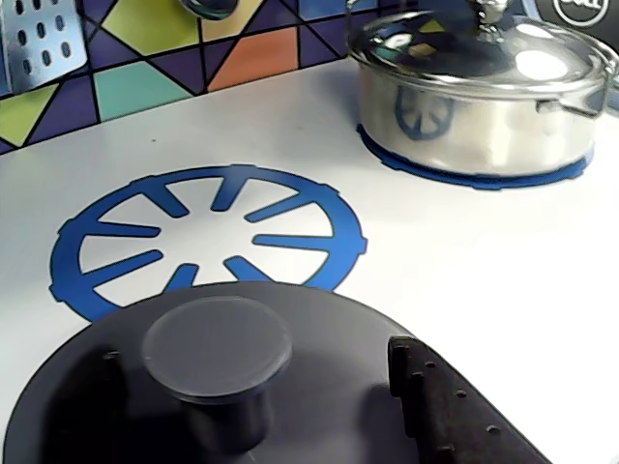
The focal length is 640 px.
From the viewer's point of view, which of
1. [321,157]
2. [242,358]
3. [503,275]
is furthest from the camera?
[321,157]

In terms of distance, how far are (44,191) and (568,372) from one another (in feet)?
0.582

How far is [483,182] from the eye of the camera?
0.709 ft

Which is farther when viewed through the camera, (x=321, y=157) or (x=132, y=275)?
(x=321, y=157)

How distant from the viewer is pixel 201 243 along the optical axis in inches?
7.24

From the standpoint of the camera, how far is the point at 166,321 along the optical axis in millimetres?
117

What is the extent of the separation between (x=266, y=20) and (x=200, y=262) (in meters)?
0.169

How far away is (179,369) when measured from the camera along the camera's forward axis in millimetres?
106

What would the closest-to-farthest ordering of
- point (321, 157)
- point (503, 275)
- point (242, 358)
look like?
1. point (242, 358)
2. point (503, 275)
3. point (321, 157)

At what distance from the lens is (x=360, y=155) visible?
0.775ft

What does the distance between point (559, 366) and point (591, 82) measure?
0.351 ft

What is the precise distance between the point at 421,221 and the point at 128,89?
0.155m

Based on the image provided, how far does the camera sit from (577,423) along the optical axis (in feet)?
0.401

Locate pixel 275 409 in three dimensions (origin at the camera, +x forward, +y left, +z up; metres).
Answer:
(0.120, 0.011, -0.035)

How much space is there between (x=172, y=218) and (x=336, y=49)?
0.178m

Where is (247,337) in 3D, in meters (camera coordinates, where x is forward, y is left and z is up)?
(0.113, 0.015, -0.019)

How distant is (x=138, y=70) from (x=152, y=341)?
193 millimetres

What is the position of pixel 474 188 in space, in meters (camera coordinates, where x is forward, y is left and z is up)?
(0.212, -0.048, 0.013)

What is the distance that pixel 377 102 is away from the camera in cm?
22.7

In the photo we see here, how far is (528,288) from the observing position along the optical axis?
6.39 inches

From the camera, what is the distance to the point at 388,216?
0.644ft

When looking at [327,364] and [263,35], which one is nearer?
[327,364]

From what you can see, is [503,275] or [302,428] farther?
[503,275]
